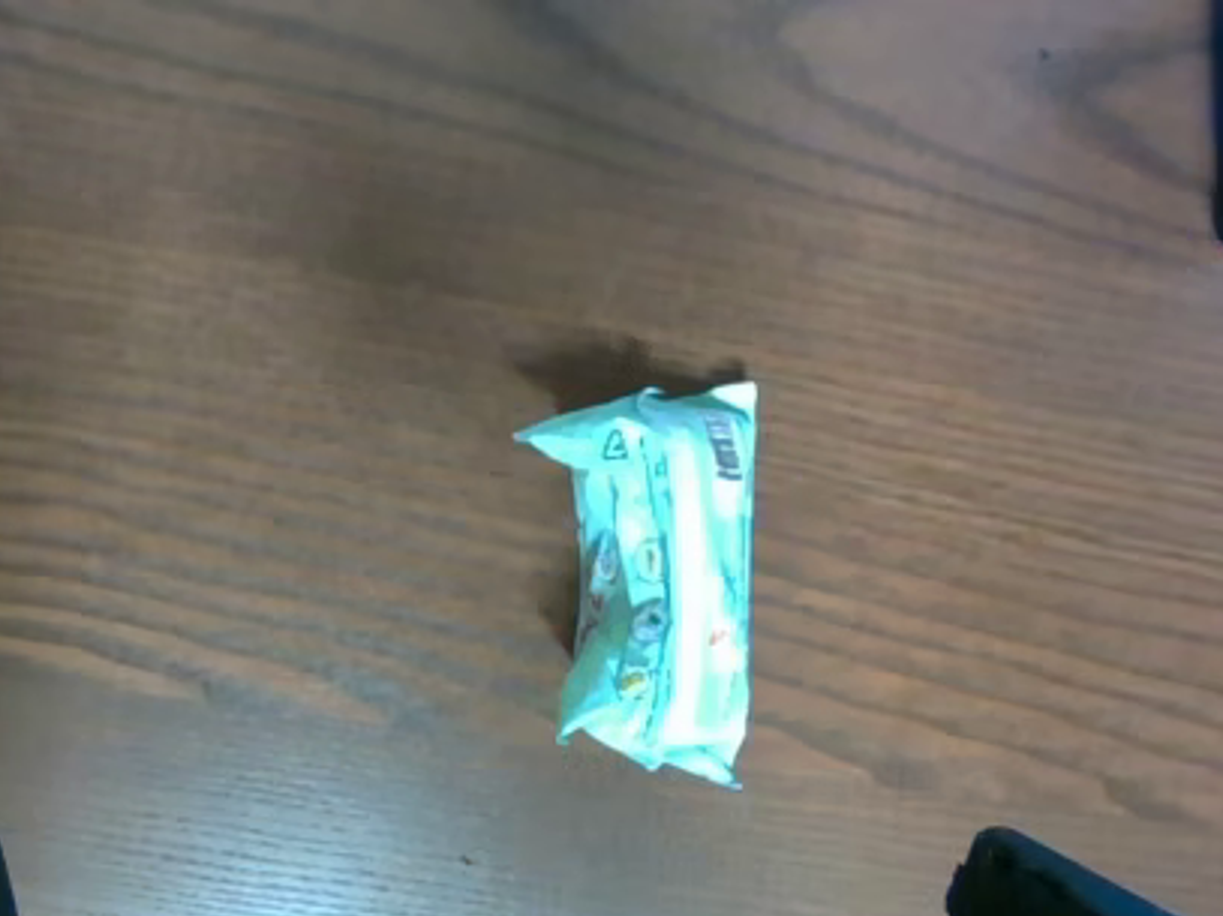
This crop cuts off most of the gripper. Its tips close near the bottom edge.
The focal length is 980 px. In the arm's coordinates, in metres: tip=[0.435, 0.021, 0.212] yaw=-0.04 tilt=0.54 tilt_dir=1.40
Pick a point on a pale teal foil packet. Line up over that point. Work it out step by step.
Pale teal foil packet: at (656, 451)
Where the gripper would land: (415, 703)
Gap right in the picture ≈ 0.068 m
Gap up in the picture ≈ 0.076 m
Picture right, in the arm's axes = (cos(yaw), sin(yaw)) = (cos(-0.04), sin(-0.04)) = (0.999, -0.040)
Picture up, in the arm's axes = (-sin(yaw), cos(yaw)) = (0.040, 0.999)
Move = gap right · picture right + gap up · picture up = 0.068 · (0.999, -0.040) + 0.076 · (0.040, 0.999) = (0.071, 0.073) m
Goal = tip + move = (0.435, 0.021) + (0.071, 0.073) = (0.506, 0.094) m
Distance to move = √(0.071² + 0.073²) = 0.102 m
Lined up before moving (within 0.02 m)? 0.102 ≥ 0.02, so no
